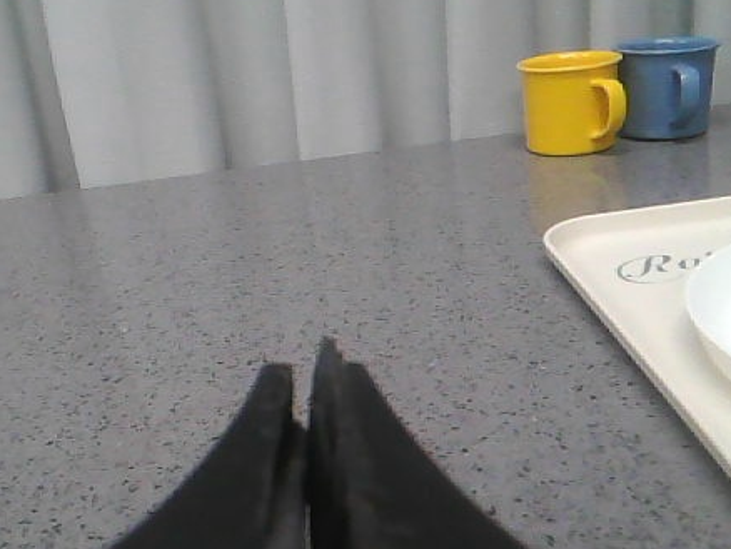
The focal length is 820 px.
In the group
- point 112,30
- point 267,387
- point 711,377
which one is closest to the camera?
point 267,387

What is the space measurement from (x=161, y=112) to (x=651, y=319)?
18.36 inches

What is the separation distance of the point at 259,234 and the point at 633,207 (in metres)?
0.236

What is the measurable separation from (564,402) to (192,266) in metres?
0.265

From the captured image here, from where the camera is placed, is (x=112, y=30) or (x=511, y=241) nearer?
(x=511, y=241)

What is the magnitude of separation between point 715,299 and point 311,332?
17.5cm

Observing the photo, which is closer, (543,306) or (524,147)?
(543,306)

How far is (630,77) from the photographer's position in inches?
25.38

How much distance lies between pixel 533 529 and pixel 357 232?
0.297 metres

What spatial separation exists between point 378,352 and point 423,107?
402 millimetres

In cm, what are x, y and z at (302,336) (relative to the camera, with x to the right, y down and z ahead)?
(-3.0, 2.9, 38.6)

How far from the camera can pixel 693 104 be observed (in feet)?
2.053

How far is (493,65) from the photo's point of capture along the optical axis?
2.308 ft

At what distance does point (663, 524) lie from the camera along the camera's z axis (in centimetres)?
24.7

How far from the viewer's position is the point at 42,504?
11.23 inches

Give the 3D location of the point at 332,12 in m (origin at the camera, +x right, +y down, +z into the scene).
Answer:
(-0.027, -0.217, 0.670)

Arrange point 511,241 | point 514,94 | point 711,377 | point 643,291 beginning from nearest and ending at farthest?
point 711,377
point 643,291
point 511,241
point 514,94

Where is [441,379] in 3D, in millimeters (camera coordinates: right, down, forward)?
(30, 42, 335)

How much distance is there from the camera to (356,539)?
0.077 m

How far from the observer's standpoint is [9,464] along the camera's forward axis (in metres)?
0.311

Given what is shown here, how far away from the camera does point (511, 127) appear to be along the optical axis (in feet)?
2.383

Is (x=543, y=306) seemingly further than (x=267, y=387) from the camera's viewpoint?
Yes

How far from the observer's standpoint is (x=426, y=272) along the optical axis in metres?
0.443
